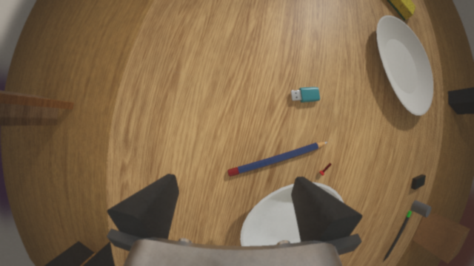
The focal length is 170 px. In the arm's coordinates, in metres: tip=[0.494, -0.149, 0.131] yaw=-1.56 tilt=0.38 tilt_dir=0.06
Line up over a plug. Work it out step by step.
Plug: at (306, 94)
Going straight down, the gripper lands at: (237, 158)
Error right in the image ≈ 0.080 m
Error up in the image ≈ 0.077 m
Image right, in the arm's axes = (cos(yaw), sin(yaw)) = (cos(-1.56), sin(-1.56)) = (0.011, -1.000)
Image up, in the arm's axes = (-sin(yaw), cos(yaw)) = (1.000, 0.011)
Move = error right · image right + error up · image up = 0.080 · (0.011, -1.000) + 0.077 · (1.000, 0.011) = (0.078, -0.079) m
Target = tip + move = (0.494, -0.149) + (0.078, -0.079) = (0.572, -0.228) m
Distance to move = √(0.078² + (-0.079)²) = 0.111 m
Already lined up (within 0.02 m)? 0.111 ≥ 0.02, so no
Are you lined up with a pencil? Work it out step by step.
Pencil: at (275, 159)
Going straight down, the gripper lands at: (237, 158)
Error right in the image ≈ 0.043 m
Error up in the image ≈ 0.002 m
Image right, in the arm's axes = (cos(yaw), sin(yaw)) = (cos(-1.56), sin(-1.56)) = (0.011, -1.000)
Image up, in the arm's axes = (-sin(yaw), cos(yaw)) = (1.000, 0.011)
Move = error right · image right + error up · image up = 0.043 · (0.011, -1.000) + 0.002 · (1.000, 0.011) = (0.002, -0.043) m
Target = tip + move = (0.494, -0.149) + (0.002, -0.043) = (0.496, -0.192) m
Distance to move = √(0.002² + (-0.043)²) = 0.043 m
Lined up (within 0.02 m)? 0.043 ≥ 0.02, so no
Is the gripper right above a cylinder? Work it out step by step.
Cylinder: at (415, 206)
Going straight down, the gripper lands at: (237, 158)
Error right in the image ≈ 0.362 m
Error up in the image ≈ -0.111 m
Image right, in the arm's axes = (cos(yaw), sin(yaw)) = (cos(-1.56), sin(-1.56)) = (0.011, -1.000)
Image up, in the arm's axes = (-sin(yaw), cos(yaw)) = (1.000, 0.011)
Move = error right · image right + error up · image up = 0.362 · (0.011, -1.000) + (-0.111) · (1.000, 0.011) = (-0.107, -0.363) m
Target = tip + move = (0.494, -0.149) + (-0.107, -0.363) = (0.387, -0.512) m
Distance to move = √((-0.107)² + (-0.363)²) = 0.378 m
Lined up (within 0.02 m)? 0.378 ≥ 0.02, so no
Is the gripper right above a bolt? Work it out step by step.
Bolt: at (325, 169)
Going straight down, the gripper lands at: (237, 158)
Error right in the image ≈ 0.112 m
Error up in the image ≈ -0.014 m
Image right, in the arm's axes = (cos(yaw), sin(yaw)) = (cos(-1.56), sin(-1.56)) = (0.011, -1.000)
Image up, in the arm's axes = (-sin(yaw), cos(yaw)) = (1.000, 0.011)
Move = error right · image right + error up · image up = 0.112 · (0.011, -1.000) + (-0.014) · (1.000, 0.011) = (-0.013, -0.112) m
Target = tip + move = (0.494, -0.149) + (-0.013, -0.112) = (0.481, -0.261) m
Distance to move = √((-0.013)² + (-0.112)²) = 0.113 m
Lined up (within 0.02 m)? 0.113 ≥ 0.02, so no
